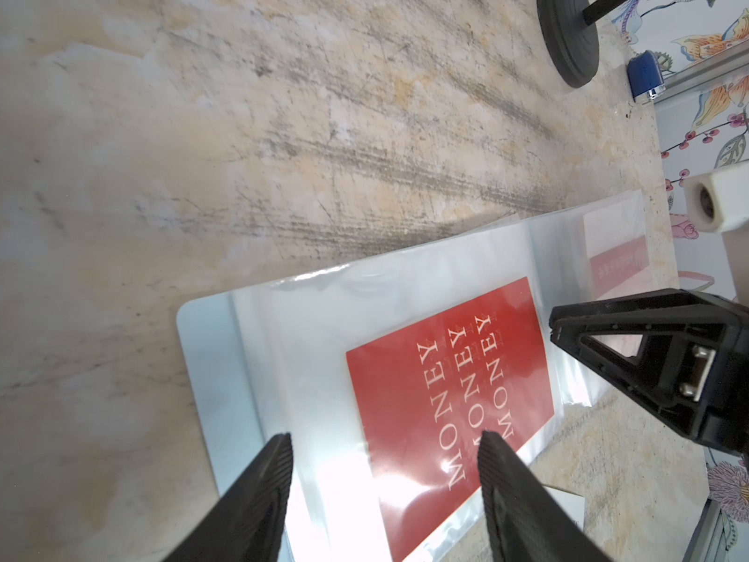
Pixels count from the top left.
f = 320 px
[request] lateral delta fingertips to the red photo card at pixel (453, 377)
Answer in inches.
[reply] Right: 1.3 in.
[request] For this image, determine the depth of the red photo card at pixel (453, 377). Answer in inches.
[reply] 6.2 in.
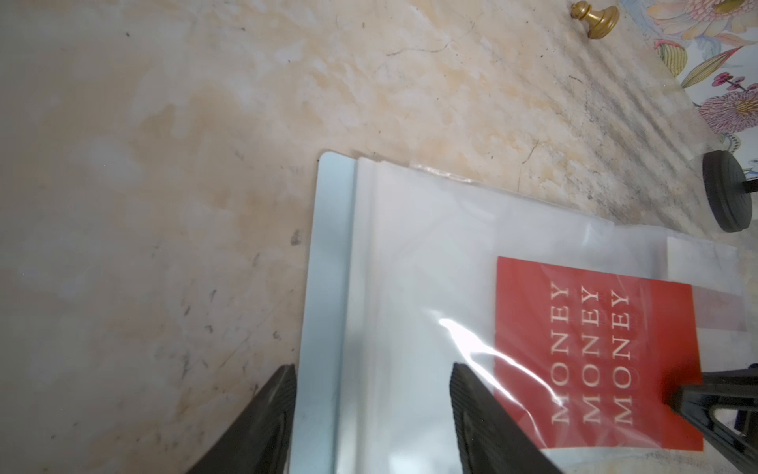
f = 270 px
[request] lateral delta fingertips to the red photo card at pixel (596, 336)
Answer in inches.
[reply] Right: 4.9 in.
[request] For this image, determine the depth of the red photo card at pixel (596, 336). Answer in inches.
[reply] 5.9 in.
